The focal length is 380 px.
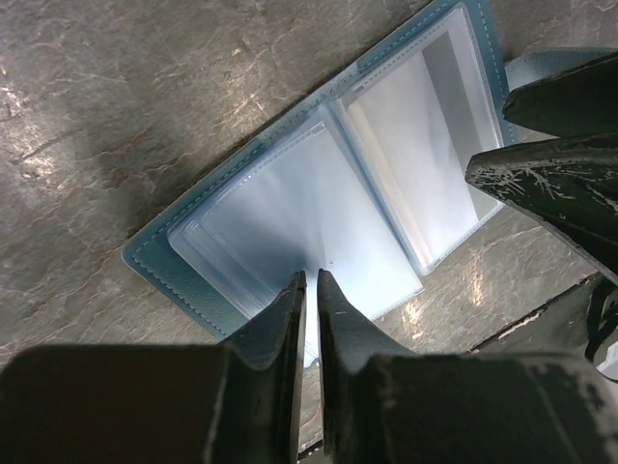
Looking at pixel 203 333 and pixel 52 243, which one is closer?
pixel 52 243

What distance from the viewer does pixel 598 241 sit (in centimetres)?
12.6

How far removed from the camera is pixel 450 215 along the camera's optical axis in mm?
175

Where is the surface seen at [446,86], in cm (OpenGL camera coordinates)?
(5.2, 5.8, -14.8)

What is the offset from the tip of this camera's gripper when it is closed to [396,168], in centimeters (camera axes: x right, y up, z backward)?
(3.5, 4.5, -0.2)

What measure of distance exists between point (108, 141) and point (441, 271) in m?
0.161

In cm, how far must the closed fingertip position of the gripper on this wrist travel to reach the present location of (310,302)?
1.1

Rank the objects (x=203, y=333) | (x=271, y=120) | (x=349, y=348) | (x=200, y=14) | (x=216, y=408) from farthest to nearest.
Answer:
1. (x=203, y=333)
2. (x=271, y=120)
3. (x=200, y=14)
4. (x=349, y=348)
5. (x=216, y=408)

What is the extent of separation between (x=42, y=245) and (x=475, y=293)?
0.681 feet

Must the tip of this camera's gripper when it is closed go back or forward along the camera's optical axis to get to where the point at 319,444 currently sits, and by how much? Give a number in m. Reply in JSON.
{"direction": "forward", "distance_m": 0.063}

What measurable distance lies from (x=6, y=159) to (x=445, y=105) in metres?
0.148

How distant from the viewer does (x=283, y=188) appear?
0.132 metres

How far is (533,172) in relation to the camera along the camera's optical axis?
124mm

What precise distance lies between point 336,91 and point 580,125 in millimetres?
95

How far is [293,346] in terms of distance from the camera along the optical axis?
0.275 ft

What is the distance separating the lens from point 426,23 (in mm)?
137

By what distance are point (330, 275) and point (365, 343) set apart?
0.207 feet

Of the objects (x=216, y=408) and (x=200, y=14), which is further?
(x=200, y=14)

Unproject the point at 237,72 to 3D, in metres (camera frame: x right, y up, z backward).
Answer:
(-0.024, 0.050, -0.118)

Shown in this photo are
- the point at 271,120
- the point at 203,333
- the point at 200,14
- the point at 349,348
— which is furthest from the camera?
the point at 203,333

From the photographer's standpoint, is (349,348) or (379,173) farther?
(379,173)

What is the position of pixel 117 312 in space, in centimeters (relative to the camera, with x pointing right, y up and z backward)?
(-6.9, -2.8, -13.2)

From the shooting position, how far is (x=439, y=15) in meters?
0.138

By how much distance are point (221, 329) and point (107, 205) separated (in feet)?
0.208

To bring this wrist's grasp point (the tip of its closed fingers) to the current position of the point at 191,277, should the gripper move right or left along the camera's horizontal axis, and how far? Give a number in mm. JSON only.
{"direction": "left", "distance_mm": 42}

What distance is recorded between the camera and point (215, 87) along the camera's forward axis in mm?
117

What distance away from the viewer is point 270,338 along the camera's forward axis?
0.273 feet
